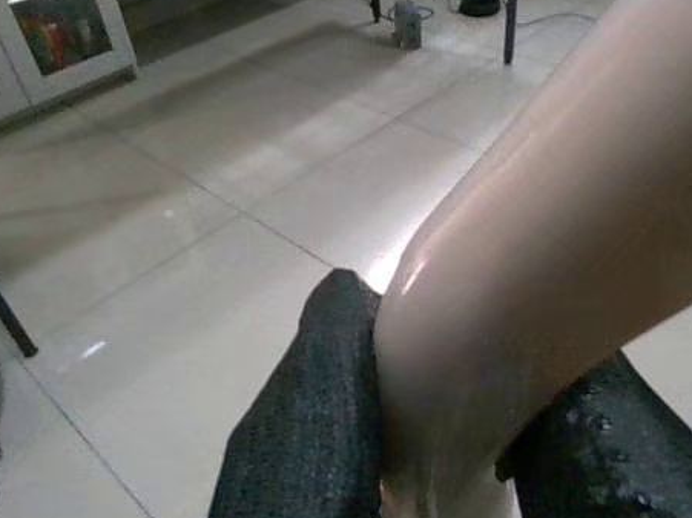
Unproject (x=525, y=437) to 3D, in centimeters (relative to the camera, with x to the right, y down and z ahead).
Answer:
(2.0, 2.0, 7.0)

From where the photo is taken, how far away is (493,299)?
0.201 feet

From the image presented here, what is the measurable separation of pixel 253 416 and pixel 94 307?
123.1 cm

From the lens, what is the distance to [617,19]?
6.1 centimetres

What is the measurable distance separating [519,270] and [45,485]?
1.054 meters

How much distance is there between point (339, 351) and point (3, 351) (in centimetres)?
124.6

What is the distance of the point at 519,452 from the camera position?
2.80 inches

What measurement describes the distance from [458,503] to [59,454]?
1044 mm

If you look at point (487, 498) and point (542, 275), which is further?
point (487, 498)

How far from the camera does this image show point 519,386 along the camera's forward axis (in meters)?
0.064

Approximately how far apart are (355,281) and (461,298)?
2.7 cm

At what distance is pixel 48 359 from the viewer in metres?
1.123

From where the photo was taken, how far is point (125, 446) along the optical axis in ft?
3.211

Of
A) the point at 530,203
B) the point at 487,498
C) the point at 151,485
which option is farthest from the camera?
the point at 151,485

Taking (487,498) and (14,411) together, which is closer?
(487,498)

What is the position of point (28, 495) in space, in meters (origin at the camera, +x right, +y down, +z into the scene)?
(-0.460, 0.345, 0.941)

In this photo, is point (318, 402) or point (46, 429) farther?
point (46, 429)

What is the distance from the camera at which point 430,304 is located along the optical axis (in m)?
0.066

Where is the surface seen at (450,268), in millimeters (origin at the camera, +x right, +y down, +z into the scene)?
(11, 1, 64)

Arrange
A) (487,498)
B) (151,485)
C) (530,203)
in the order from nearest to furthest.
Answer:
1. (530,203)
2. (487,498)
3. (151,485)

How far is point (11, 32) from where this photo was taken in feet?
5.280

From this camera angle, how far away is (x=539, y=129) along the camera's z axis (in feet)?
0.190

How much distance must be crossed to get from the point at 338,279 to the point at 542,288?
0.124 feet
